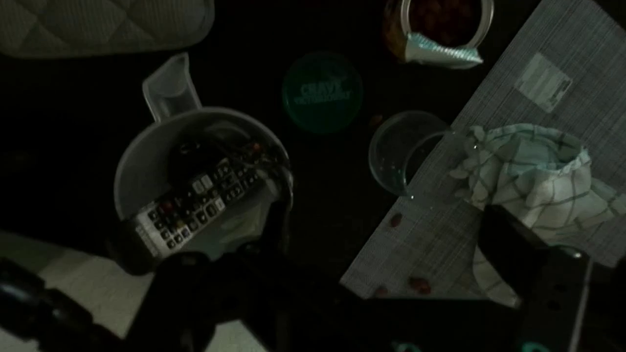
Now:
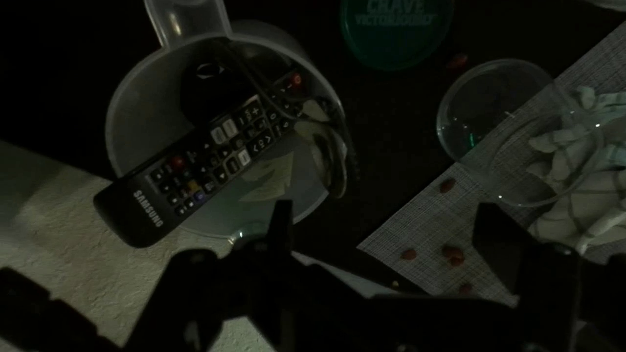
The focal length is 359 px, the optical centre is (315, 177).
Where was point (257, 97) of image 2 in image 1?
[226, 159]
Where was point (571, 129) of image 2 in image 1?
[475, 157]
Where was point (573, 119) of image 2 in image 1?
[476, 150]
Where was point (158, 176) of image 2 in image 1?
[154, 215]
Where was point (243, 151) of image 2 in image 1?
[219, 199]
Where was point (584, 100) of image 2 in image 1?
[477, 135]
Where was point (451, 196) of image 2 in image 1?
[403, 230]
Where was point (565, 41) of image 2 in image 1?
[449, 96]
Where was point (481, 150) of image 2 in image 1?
[415, 186]
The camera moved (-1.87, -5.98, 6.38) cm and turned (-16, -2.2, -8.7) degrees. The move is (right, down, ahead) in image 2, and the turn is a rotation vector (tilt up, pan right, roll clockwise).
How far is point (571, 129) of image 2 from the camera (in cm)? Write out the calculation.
Same point in image 1: (475, 157)
Lens distortion: small
With the camera's turn undone = (475, 157) rotated by (16, 2.2, 8.7) degrees = (509, 79)
Disparity in x = 509 - 571 = -62 px
Pixels from centre = 509 - 315 = 194 px
Depth = (focal length × move right - pixels from centre × move ahead) / disparity = (359 × (-1.87) - 194 × 6.38) / (-62) = (-671.33 - 1237.72) / (-62) = -1909.05 / (-62) = 30.8 cm
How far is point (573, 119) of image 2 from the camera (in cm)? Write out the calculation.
Same point in image 1: (476, 150)
Lens distortion: small
With the camera's turn undone = (476, 150) rotated by (16, 2.2, 8.7) degrees = (512, 72)
Disparity in x = 512 - 573 = -61 px
Pixels from centre = 512 - 315 = 197 px
Depth = (focal length × move right - pixels from centre × move ahead) / disparity = (359 × (-1.87) - 197 × 6.38) / (-61) = (-671.33 - 1256.86) / (-61) = -1928.19 / (-61) = 31.6 cm
